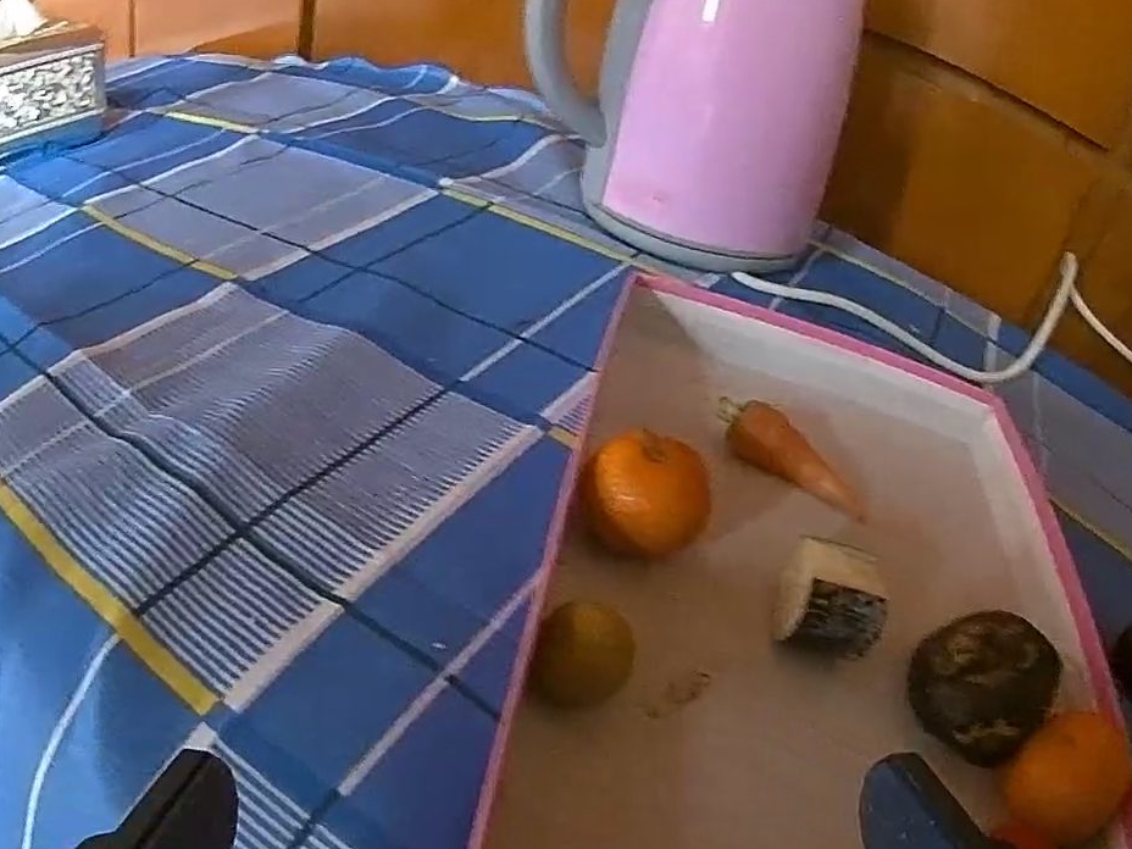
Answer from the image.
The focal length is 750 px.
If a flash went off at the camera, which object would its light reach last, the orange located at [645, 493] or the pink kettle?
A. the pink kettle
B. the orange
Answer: A.
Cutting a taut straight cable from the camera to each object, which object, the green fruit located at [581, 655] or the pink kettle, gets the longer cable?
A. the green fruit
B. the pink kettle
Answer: B.
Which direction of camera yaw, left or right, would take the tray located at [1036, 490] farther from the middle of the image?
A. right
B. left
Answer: B.
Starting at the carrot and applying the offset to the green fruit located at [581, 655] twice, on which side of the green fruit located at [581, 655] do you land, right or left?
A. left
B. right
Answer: A.
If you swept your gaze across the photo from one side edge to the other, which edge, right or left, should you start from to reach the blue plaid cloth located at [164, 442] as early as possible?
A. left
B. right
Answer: A.
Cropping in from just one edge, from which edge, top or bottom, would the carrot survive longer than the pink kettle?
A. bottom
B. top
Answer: B.
